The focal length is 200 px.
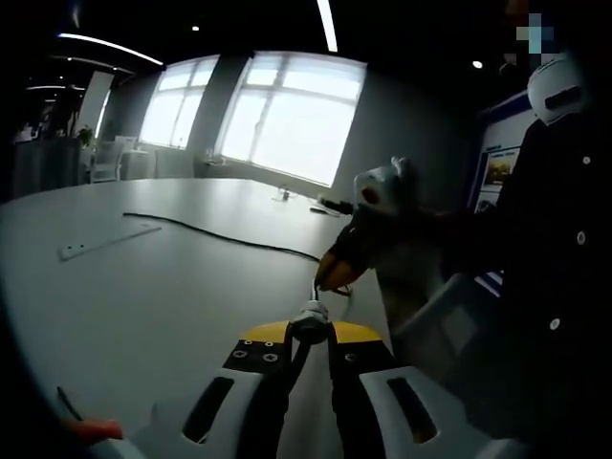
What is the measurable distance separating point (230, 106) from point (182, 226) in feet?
9.092

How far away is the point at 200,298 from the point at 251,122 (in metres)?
2.762

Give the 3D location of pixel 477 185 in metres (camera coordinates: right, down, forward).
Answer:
(1.864, -0.522, 1.628)

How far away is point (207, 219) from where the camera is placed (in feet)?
1.942

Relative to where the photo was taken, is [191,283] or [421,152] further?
[421,152]

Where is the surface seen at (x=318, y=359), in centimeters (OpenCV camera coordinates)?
(1.3, 17.1, 23.5)

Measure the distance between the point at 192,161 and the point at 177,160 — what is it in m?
0.215

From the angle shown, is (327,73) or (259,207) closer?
(259,207)

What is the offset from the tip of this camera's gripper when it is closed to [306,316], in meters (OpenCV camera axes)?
(-0.005, -0.006, 0.004)

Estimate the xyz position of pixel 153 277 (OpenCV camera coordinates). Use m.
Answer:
(-0.259, 0.076, 0.257)

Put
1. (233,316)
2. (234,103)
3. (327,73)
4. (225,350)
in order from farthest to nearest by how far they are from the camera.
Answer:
(234,103) > (327,73) > (233,316) > (225,350)

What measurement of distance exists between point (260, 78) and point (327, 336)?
322.2 centimetres

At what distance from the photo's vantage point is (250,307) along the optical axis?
29.6 centimetres

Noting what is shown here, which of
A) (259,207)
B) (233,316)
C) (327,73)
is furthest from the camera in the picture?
(327,73)

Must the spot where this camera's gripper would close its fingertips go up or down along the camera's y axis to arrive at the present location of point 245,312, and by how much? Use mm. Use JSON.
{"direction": "down", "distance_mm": 63}

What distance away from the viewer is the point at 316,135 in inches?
88.87

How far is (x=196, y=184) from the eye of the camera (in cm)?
104.3

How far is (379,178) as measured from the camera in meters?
0.234

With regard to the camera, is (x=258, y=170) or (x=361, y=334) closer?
(x=361, y=334)

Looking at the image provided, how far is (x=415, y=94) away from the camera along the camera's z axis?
179.2 cm

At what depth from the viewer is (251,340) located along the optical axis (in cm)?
9.0

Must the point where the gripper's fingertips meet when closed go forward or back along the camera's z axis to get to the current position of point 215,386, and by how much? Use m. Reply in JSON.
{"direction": "back", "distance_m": 0.063}

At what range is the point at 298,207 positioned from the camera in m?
1.303

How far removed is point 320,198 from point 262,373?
1.888 m

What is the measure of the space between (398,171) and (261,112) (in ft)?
8.992

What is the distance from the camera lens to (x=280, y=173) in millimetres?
2399

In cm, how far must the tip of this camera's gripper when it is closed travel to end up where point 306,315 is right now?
1.0
